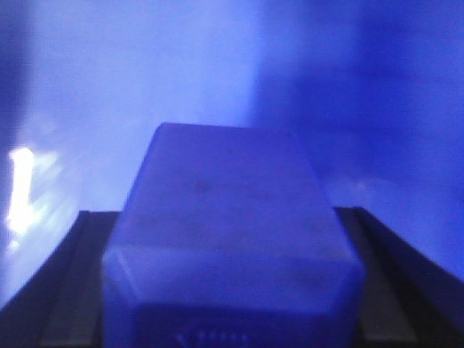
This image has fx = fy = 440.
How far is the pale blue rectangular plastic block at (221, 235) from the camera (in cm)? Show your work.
True size ≈ 3.9 cm
Edge pixels: (111, 235), (345, 235)
Apparent size = 345 - 111 = 234 px
Depth = focal length × true size / apparent size = 440 × 3.9 / 234 = 7.3 cm
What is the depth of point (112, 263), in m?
0.07
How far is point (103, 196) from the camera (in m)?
0.23
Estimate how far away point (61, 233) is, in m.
0.23
